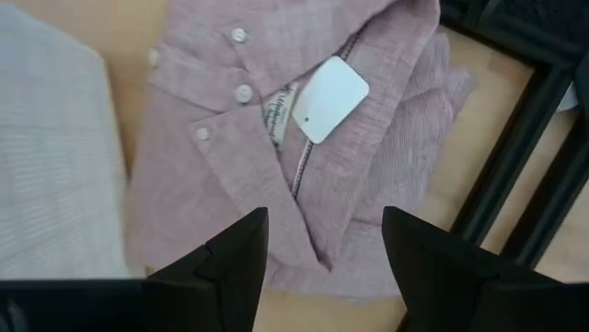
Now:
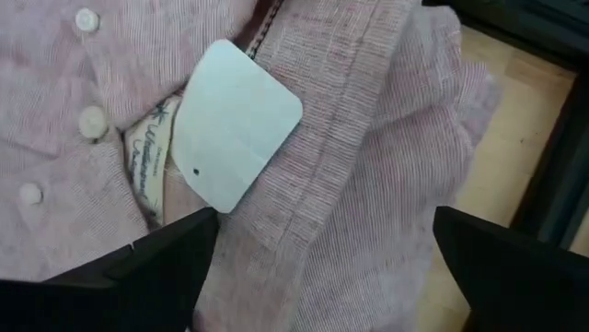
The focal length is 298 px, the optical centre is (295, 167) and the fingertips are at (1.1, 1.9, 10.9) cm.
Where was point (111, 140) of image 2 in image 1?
[255, 104]
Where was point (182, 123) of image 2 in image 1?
[303, 95]
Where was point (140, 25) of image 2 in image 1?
[275, 40]
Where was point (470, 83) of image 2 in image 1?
[455, 78]
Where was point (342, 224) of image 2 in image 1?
[381, 152]
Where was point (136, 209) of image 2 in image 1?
[269, 142]
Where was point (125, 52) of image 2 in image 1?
[265, 54]
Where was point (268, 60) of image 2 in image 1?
[352, 65]
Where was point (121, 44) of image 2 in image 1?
[262, 50]
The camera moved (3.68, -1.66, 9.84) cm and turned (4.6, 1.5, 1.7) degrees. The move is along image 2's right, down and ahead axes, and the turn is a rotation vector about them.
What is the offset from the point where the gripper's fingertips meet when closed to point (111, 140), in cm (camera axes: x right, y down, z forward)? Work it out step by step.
Match in image 1: (255, 104)
Lens distortion: small
Corrected for the turn = (255, 104) rotated by (-4.6, -1.5, -1.7) degrees = (246, 130)
Disparity in x = 246 − 111 = 135 px
Pixels from centre = 246 − 295 = -49 px
Depth = (focal length × move right − pixels from centre × move ahead) / disparity = (298 × 3.68 − (-49) × 9.84) / 135 = (1096.64 − (-482.16)) / 135 = 1578.8 / 135 = 11.7 cm
Right of the camera = (x − centre x) × depth / focal length = (111 − 295) × 11.7 / 298 = -7.2 cm
Down from the camera = (y − centre y) × depth / focal length = (140 − 167) × 11.7 / 298 = -1.1 cm
Offset = (right, down, depth) − fingertips = (-7.2, -1.1, 11.7) − (1.1, 1.9, 10.9) = (-8.3, -3.0, 0.8) cm
Is that point where the fingertips would close? no
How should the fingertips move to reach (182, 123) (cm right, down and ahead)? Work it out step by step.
Match in image 1: (303, 95)
Lens distortion: small
Corrected for the turn = (303, 95) rotated by (-4.6, -1.5, -1.7) degrees = (293, 120)
Disparity in x = 293 − 182 = 111 px
Pixels from centre = 293 − 295 = -2 px
Depth = (focal length × move right − pixels from centre × move ahead) / disparity = (298 × 3.68 − (-2) × 9.84) / 111 = (1096.64 − (-19.68)) / 111 = 1116.32 / 111 = 10.1 cm
Right of the camera = (x − centre x) × depth / focal length = (182 − 295) × 10.1 / 298 = -3.8 cm
Down from the camera = (y − centre y) × depth / focal length = (123 − 167) × 10.1 / 298 = -1.5 cm
Offset = (right, down, depth) − fingertips = (-3.8, -1.5, 10.1) − (1.1, 1.9, 10.9) = (-4.9, -3.4, -0.8) cm
Is that point where the fingertips would close? no
